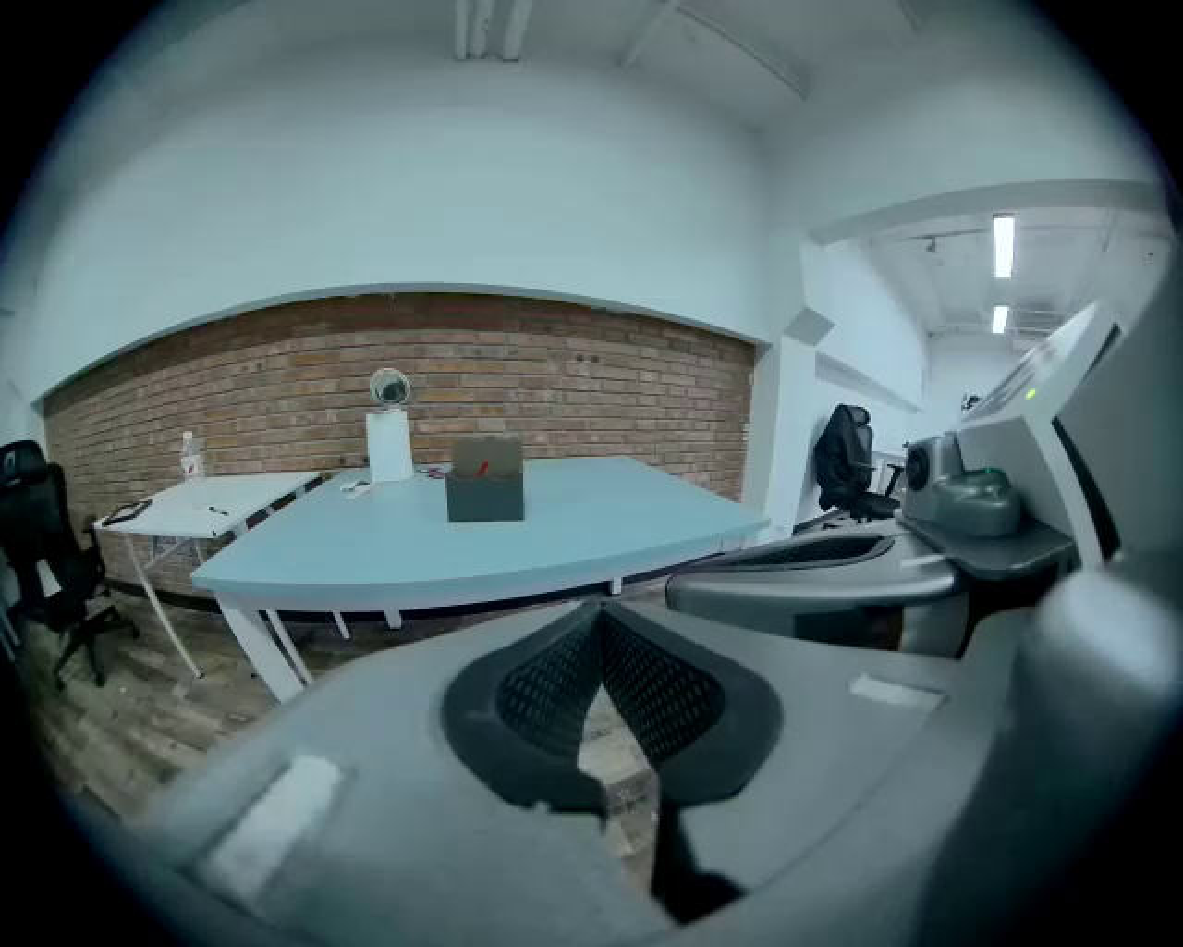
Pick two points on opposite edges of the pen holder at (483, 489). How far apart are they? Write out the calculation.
True span ≈ 15.1 cm
Opposite edges: (446, 479), (522, 479)
Span in the image = 522 - 446 = 76 px
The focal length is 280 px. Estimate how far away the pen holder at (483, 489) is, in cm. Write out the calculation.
Distance from the camera = focal length * true span / span in the image = 280 * 15.1 / 76 = 55.6 cm
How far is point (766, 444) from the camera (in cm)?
145.0
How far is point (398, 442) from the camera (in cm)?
74.2
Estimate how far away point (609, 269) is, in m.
0.938
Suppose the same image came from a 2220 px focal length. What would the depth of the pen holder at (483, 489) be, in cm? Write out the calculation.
Distance from the camera = focal length * true span / span in the image = 2220 * 15.1 / 76 = 441.1 cm
